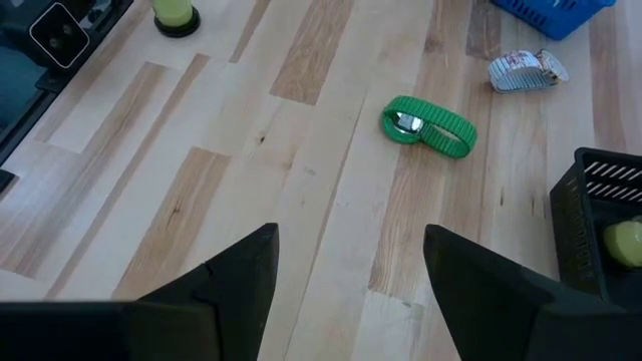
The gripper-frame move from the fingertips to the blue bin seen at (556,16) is 23.5 centimeters to the right, 9.9 centimeters up and 28.3 centimeters forward.
